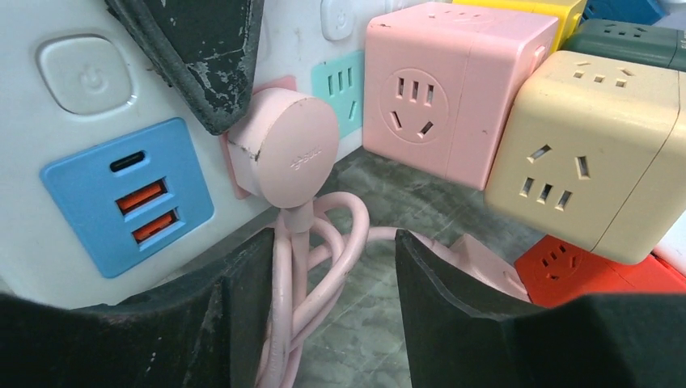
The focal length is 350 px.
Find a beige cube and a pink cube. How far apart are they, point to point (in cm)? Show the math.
Beige cube: at (582, 153), depth ≈ 11.2 cm
Pink cube: at (437, 82), depth ≈ 12.8 cm
Offset across the image ≈ 5.1 cm
Depth offset = 12.8 - 11.2 = 1.6 cm
Total distance = √(offset across the image² + depth offset²) = √(5.1² + 1.6²) = 5.3 cm
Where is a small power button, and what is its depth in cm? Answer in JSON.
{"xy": [85, 72], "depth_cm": 7.2}
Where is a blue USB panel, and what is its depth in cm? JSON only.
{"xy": [125, 194], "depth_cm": 8.7}
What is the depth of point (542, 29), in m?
0.12
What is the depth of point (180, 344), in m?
0.06
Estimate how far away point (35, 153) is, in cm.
7.2
